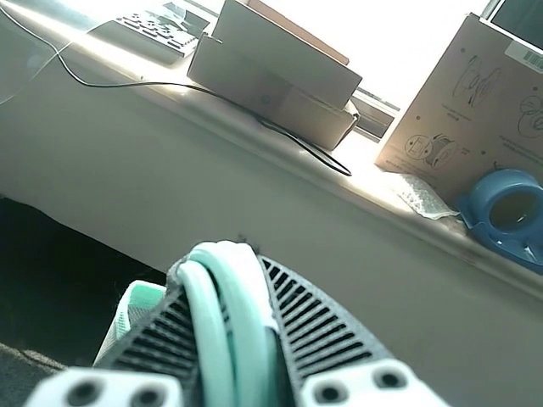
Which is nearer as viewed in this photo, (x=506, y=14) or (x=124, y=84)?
(x=124, y=84)

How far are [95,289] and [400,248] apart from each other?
0.378 metres

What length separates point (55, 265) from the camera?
0.481m

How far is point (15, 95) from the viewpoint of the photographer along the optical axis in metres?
0.432

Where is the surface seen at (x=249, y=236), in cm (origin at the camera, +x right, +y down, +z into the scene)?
(-4.0, 4.0, 47.7)

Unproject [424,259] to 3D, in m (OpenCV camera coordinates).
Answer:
(0.172, 0.067, 0.462)

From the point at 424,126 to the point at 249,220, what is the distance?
0.790ft

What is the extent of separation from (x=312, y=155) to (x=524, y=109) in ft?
0.794

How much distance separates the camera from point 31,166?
0.472m

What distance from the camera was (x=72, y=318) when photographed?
0.436 meters

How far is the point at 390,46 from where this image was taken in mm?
649

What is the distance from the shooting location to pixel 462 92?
434 mm

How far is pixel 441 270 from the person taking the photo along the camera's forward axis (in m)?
0.468

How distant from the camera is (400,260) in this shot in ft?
1.537
